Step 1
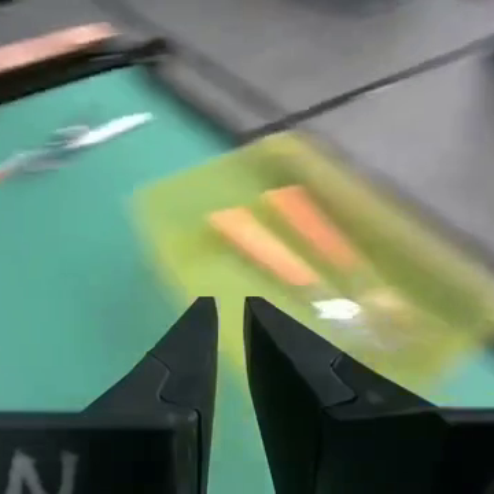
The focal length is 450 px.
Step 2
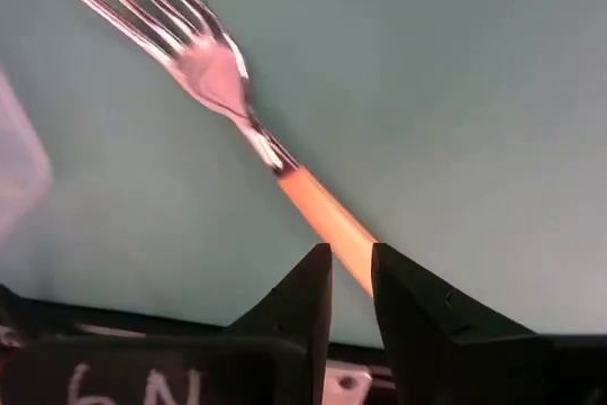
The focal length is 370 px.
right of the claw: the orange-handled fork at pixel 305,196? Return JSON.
{"result": false}

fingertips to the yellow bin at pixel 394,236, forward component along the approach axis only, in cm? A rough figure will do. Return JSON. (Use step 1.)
{"result_cm": 27}

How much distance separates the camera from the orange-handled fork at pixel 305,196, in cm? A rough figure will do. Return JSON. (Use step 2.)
{"result_cm": 14}

